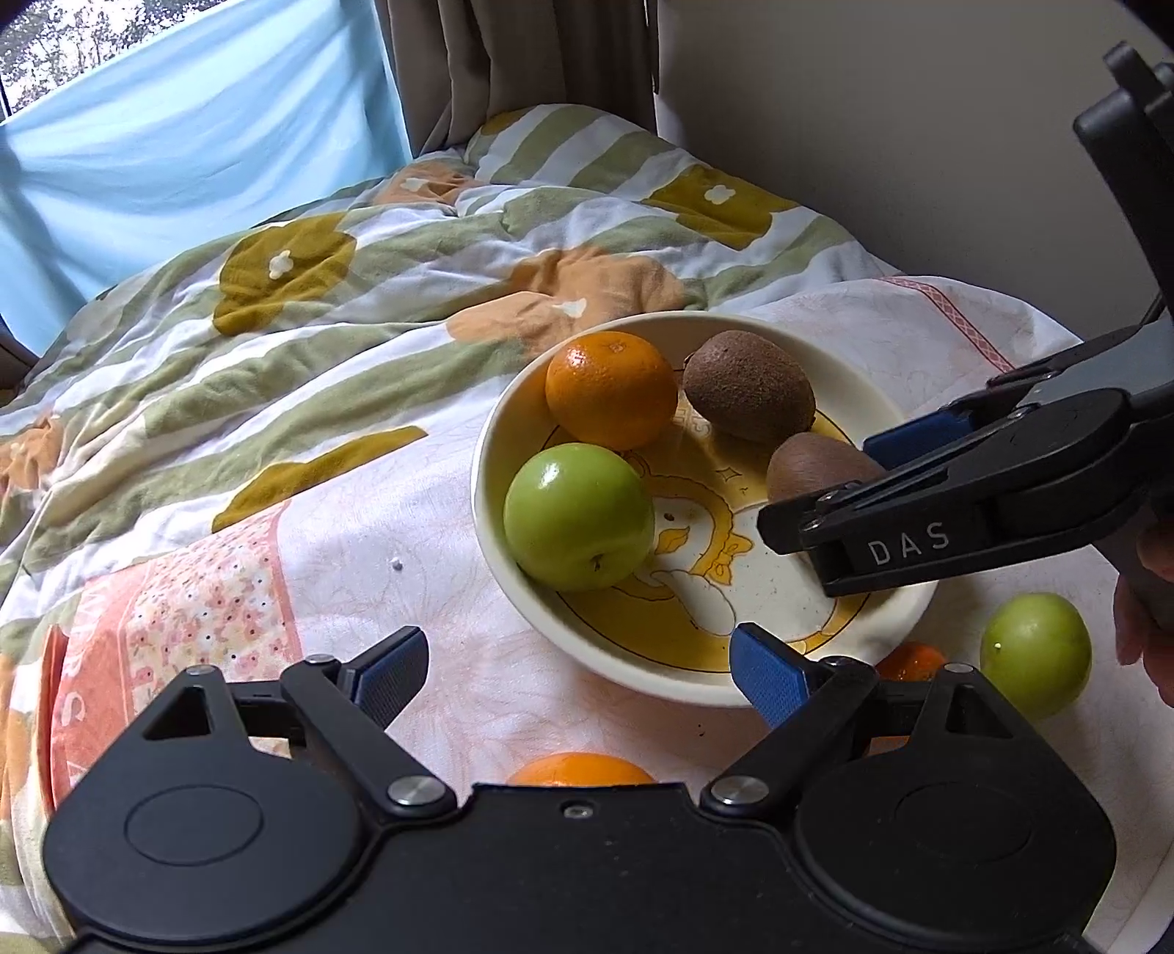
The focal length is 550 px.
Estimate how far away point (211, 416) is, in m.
0.57
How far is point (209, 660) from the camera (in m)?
0.21
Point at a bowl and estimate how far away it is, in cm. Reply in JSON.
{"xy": [654, 630], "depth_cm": 20.5}
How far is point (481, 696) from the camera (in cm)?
20.1
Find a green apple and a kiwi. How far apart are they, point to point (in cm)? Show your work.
Green apple: pixel (577, 518), depth ≈ 18.4 cm
Kiwi: pixel (739, 379), depth ≈ 22.7 cm
Gap in the image plane ≈ 9.2 cm
Depth gap = 22.7 - 18.4 = 4.3 cm
Distance = √(gap in the image plane² + depth gap²) = √(9.2² + 4.3²) = 10.2 cm
